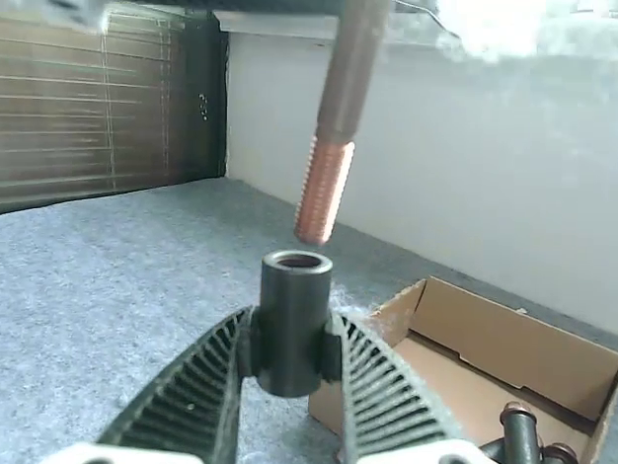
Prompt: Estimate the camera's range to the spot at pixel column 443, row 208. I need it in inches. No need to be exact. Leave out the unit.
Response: 20

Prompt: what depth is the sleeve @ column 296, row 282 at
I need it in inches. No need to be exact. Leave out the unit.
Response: 4

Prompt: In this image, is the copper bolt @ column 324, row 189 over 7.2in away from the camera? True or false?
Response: false

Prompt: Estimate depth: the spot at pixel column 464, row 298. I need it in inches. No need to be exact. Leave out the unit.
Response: 14

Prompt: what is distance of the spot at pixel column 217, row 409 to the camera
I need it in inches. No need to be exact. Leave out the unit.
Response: 3

